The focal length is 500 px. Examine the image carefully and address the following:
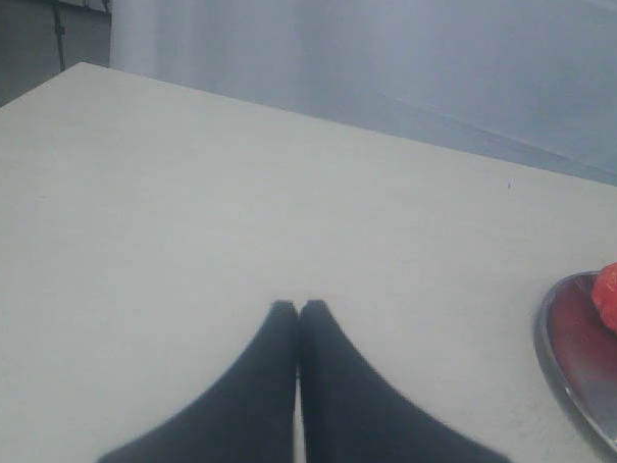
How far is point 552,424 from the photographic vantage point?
336 mm

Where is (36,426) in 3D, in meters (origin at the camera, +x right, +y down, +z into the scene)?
(-0.145, 0.104, 0.272)

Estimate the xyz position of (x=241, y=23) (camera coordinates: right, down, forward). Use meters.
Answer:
(-0.120, -0.370, 0.885)

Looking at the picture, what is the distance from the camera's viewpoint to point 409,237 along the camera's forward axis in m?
0.48

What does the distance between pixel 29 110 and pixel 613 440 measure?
592 millimetres

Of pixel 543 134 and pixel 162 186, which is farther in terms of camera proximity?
pixel 543 134

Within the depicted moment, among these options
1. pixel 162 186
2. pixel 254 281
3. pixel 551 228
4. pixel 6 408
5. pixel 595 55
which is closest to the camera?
pixel 6 408

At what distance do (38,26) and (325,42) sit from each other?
2.61 metres

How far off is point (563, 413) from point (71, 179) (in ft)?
1.42

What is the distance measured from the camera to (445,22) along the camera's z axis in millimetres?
849

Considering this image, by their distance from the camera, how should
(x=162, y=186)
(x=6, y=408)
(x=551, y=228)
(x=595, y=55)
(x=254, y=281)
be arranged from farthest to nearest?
(x=595, y=55) → (x=551, y=228) → (x=162, y=186) → (x=254, y=281) → (x=6, y=408)

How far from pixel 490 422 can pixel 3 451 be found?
0.28 m

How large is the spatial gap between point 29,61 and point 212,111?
231.2 centimetres

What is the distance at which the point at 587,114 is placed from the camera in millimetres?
903

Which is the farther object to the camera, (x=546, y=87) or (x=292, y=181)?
(x=546, y=87)

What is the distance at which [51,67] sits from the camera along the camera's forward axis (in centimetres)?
241.4

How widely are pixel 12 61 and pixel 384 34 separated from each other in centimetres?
223.4

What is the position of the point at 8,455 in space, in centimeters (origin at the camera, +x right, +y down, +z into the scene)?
(-15.2, 11.3, 25.8)

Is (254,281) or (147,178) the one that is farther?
(147,178)

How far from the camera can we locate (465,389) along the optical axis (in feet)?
1.14

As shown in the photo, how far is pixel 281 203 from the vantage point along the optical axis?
48.7cm

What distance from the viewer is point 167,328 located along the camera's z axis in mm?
339

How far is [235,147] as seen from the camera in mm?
560
